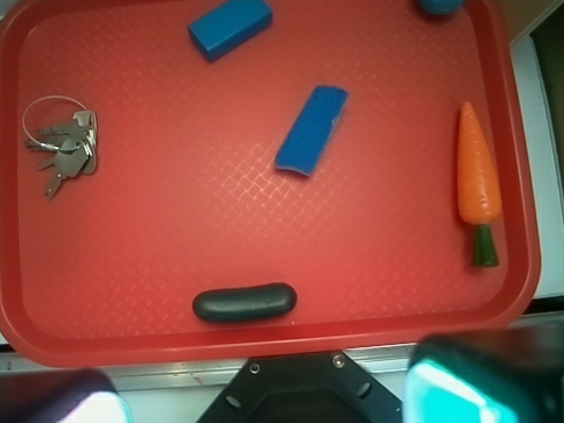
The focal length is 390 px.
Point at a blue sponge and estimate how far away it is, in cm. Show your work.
Location: (312, 129)
Endpoints: (291, 171), (332, 87)
Apparent size = sqrt((332 - 291)**2 + (171 - 87)**2) = 93 px
Actual size ~ 7.0 cm
Distance = focal length * actual size / apparent size = 390 * 7.0 / 93 = 29.4 cm
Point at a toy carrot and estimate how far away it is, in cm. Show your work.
Location: (477, 181)
Endpoints: (457, 184), (499, 184)
Apparent size = 499 - 457 = 42 px
Actual size ~ 3.0 cm
Distance = focal length * actual size / apparent size = 390 * 3.0 / 42 = 27.9 cm
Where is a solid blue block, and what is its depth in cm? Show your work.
Location: (230, 23)
Endpoints: (197, 45), (266, 1)
Apparent size = sqrt((266 - 197)**2 + (45 - 1)**2) = 82 px
Actual size ~ 6.5 cm
Distance = focal length * actual size / apparent size = 390 * 6.5 / 82 = 30.9 cm
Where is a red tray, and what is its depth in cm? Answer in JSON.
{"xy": [152, 263], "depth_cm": 29.0}
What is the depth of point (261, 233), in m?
0.29
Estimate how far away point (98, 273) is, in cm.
28.9
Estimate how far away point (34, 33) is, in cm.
30.1
